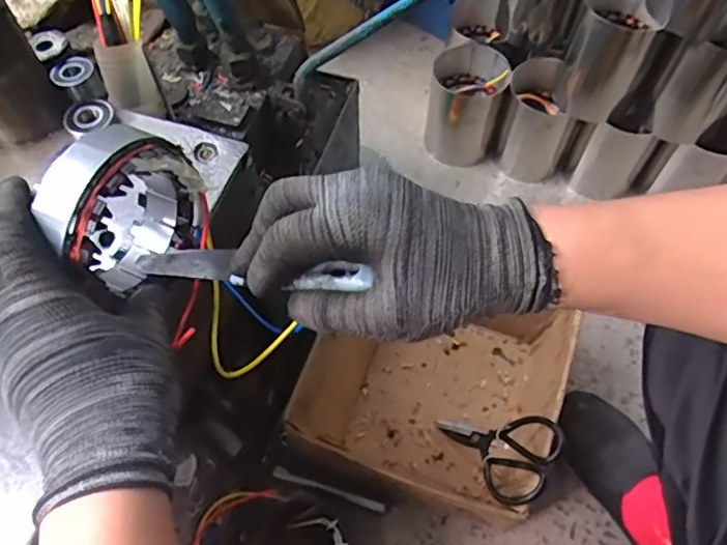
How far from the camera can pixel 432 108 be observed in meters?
1.01

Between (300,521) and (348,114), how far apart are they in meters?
0.52

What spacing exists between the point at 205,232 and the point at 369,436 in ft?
1.56

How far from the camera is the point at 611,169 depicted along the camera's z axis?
984 millimetres

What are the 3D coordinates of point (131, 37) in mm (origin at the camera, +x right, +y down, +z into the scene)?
(-215, -217, 558)

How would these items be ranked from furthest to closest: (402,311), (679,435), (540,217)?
(679,435), (540,217), (402,311)

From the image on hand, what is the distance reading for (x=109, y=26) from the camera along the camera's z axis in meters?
0.55

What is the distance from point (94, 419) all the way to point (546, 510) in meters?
0.66

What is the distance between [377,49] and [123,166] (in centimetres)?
97.5

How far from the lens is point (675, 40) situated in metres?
0.78

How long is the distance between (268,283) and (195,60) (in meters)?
0.42

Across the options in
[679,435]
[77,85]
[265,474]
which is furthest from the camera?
[265,474]

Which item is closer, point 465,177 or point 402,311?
point 402,311

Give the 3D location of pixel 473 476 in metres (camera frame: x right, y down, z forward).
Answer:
(0.143, 0.264, 0.780)

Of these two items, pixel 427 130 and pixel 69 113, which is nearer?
pixel 69 113

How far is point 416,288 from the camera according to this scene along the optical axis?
289mm

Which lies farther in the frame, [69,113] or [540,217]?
[69,113]

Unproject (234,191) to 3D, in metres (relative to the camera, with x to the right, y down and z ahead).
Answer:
(-0.105, -0.066, 0.491)

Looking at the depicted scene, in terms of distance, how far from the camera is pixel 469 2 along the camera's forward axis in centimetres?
106.4

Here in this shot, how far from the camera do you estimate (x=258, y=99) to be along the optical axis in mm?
649

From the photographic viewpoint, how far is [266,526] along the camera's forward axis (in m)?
0.70

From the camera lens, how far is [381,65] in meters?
1.20

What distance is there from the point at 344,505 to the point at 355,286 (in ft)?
1.80
